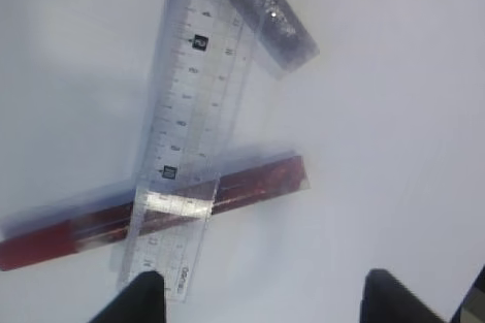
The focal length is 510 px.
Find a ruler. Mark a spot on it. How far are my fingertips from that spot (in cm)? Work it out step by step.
Where the fingertips would meet: pixel (265, 304), depth ≈ 12.0 cm
Ruler: pixel (206, 44), depth ≈ 18.9 cm
Ahead = object depth − fingertip depth = 18.9 − 12.0 = 6.9 cm
Right of the fingertips ≈ -2.0 cm
Down from the fingertips ≈ -7.9 cm
Total distance = √(ahead² + right² + down²) = √(6.9² + (-2.0)² + (-7.9)²) = 10.7 cm
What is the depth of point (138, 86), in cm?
19.7
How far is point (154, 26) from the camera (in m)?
0.190
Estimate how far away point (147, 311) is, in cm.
10.1
